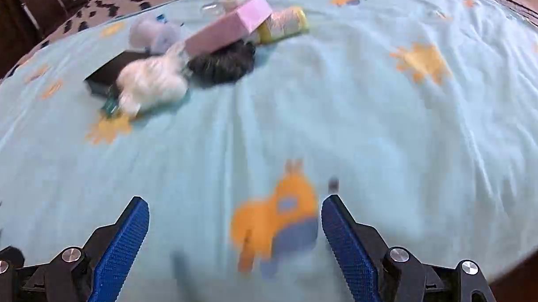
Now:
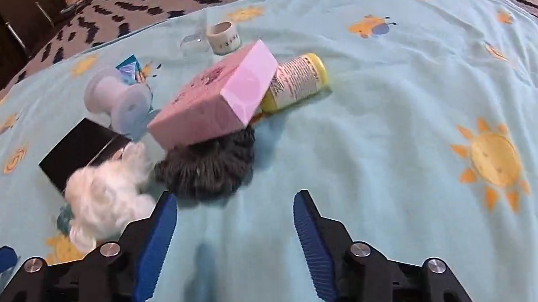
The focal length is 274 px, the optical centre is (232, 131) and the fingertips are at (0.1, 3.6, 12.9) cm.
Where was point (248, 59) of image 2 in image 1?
[252, 2]
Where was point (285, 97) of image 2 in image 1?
[277, 31]
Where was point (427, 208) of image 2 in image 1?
[370, 80]
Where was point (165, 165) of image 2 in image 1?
[194, 60]
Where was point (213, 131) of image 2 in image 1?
[229, 37]
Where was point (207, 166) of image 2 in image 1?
[224, 59]
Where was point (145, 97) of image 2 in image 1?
[176, 34]
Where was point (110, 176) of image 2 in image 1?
[157, 62]
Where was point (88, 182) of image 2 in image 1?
[141, 64]
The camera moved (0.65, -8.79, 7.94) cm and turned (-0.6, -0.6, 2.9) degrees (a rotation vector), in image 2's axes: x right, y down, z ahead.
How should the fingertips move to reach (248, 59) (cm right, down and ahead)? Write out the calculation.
Match in image 1: (252, 2)
Lens distortion: too large to triangulate
Estimated depth ≈ 17.3 cm
Right of the camera ≈ 1.0 cm
Down from the camera ≈ -4.7 cm
From the fingertips = (right, down, depth) - fingertips = (1.0, -4.7, 17.3) - (0.1, 3.6, 12.9) = (0.9, -8.3, 4.4) cm
Is that point where the fingertips would close? no
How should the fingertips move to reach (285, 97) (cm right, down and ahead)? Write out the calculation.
Match in image 1: (277, 31)
Lens distortion: too large to triangulate
Estimated depth ≈ 19.6 cm
Right of the camera = (x - centre x) × depth / focal length = (285 - 232) × 19.6 / 274 = 3.8 cm
Down from the camera = (y - centre y) × depth / focal length = (97 - 131) × 19.6 / 274 = -2.4 cm
From the fingertips = (right, down, depth) - fingertips = (3.8, -2.4, 19.6) - (0.1, 3.6, 12.9) = (3.7, -6.0, 6.7) cm
Is that point where the fingertips would close? no
